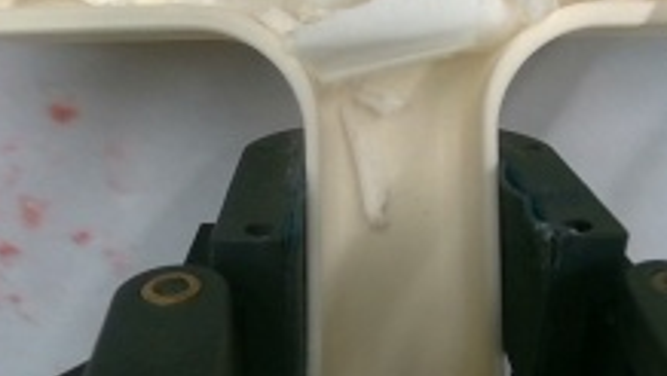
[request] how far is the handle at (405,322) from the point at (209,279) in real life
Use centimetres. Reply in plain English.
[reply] Straight-line distance, the point at (209,279) to the handle at (405,322): 3.5 centimetres.
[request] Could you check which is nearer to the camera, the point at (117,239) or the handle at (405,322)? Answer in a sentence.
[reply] Between the point at (117,239) and the handle at (405,322), the one that comes first in depth is the handle at (405,322).
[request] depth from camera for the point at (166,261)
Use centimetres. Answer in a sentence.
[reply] From where the picture was taken, the point at (166,261) is about 11.4 centimetres away.
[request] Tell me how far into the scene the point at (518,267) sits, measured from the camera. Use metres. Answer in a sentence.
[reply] The distance between the lens and the point at (518,267) is 0.078 metres.
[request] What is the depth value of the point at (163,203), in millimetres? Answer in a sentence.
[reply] Relative to the camera, the point at (163,203) sits at a depth of 113 millimetres.
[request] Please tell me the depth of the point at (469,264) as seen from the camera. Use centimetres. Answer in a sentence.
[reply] The point at (469,264) sits 9.0 centimetres from the camera.
